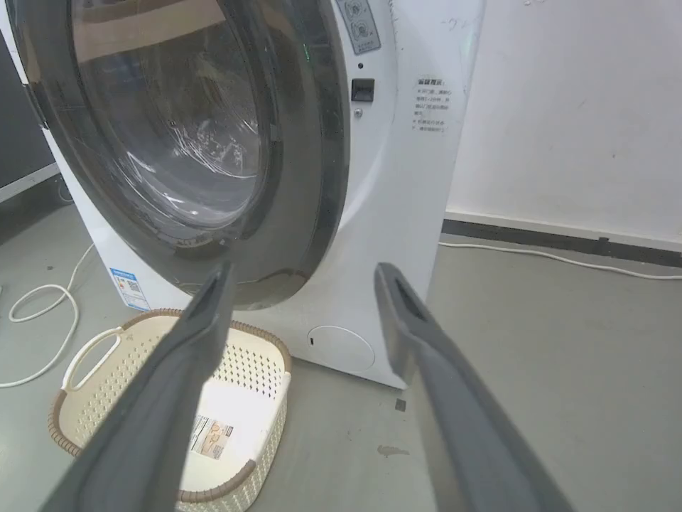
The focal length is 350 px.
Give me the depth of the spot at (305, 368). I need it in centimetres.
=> 65.1 cm
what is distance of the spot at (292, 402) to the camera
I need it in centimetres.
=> 59.8 cm
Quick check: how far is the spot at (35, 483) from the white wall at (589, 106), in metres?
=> 1.217 m
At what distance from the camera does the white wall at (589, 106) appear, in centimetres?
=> 75.7 cm
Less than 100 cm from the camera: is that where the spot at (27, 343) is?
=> yes
